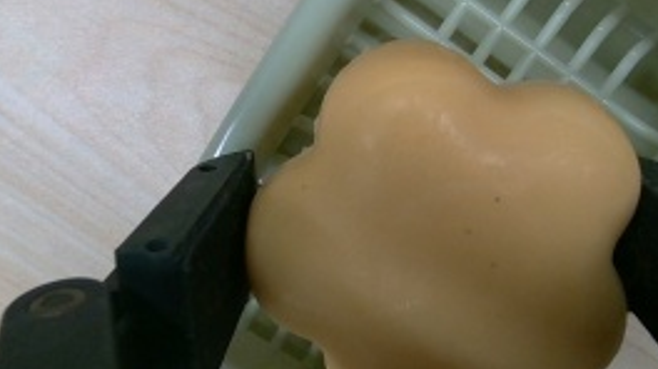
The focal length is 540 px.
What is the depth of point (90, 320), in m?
0.062
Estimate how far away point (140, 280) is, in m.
0.066
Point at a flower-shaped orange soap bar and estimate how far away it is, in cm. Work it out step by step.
Location: (437, 223)
Edge pixels: (262, 191), (624, 305)
Size in the image = √((624 − 262)² + (305 − 191)²) = 380 px
True size ≈ 5.8 cm
Distance = focal length × true size ÷ size in the image = 540 × 5.8 ÷ 380 = 8.2 cm
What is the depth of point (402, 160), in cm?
7.5
